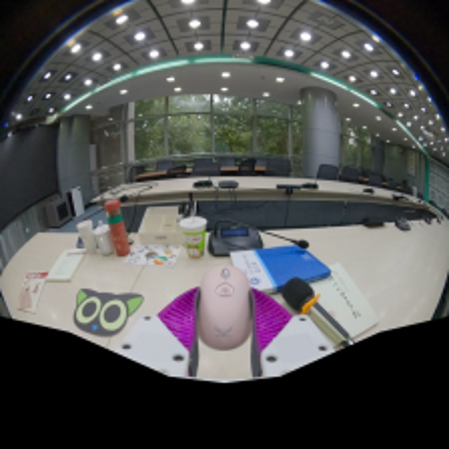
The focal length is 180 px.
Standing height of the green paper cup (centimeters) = 13.6
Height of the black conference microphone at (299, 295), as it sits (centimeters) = 7.6
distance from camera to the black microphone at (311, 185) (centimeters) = 175.0
